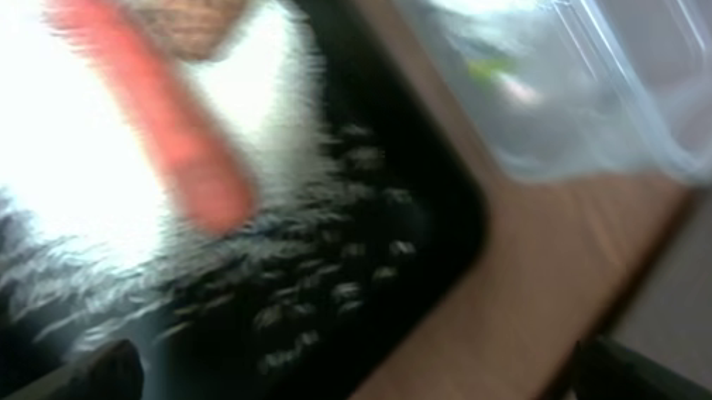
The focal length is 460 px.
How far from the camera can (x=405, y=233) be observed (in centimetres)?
23.0

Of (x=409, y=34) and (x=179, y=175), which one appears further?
(x=409, y=34)

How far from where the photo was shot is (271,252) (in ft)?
0.658

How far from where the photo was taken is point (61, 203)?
0.171 m

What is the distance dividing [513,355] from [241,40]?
21.6cm

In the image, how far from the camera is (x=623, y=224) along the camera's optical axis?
302 mm

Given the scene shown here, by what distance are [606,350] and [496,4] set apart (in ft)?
0.520

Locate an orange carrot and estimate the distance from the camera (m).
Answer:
(144, 102), 0.167 m

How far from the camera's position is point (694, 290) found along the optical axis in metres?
0.323

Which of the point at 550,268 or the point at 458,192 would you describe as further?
the point at 550,268

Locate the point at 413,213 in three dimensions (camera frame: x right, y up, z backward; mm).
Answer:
(29, -7, -234)

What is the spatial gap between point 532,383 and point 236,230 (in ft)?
0.606

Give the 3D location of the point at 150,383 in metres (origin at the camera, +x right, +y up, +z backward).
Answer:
(-0.080, -0.071, -0.176)

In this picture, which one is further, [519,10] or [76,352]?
[519,10]

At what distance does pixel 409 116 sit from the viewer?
0.217 metres

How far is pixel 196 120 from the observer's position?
17.3 cm

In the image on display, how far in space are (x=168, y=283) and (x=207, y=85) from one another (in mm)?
85

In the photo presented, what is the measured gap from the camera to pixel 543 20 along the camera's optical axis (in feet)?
0.601

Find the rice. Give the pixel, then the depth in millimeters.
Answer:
(16, 145), 167 millimeters
